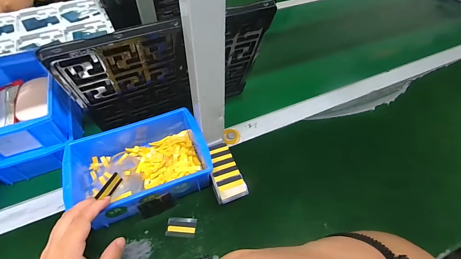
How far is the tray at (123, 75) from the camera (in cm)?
36.3
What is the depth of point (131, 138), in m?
0.355
